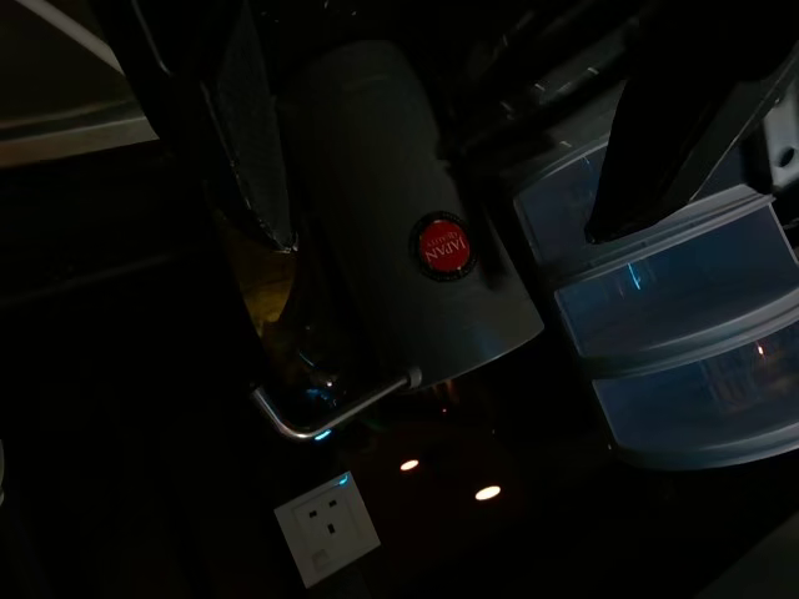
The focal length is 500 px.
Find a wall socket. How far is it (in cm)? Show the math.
Location: (326, 524)
Edge pixels: (289, 549), (366, 510)
Apparent size = √((366 − 289)² + (549 − 510)²) = 86 px
Physical size ≈ 8.1 cm
Distance = focal length × physical size ÷ apparent size = 500 × 8.1 ÷ 86 = 47.1 cm
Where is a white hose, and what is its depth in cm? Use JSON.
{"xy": [65, 24], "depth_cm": 33.3}
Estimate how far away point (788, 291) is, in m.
0.414
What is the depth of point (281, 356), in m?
0.445
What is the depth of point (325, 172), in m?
0.361
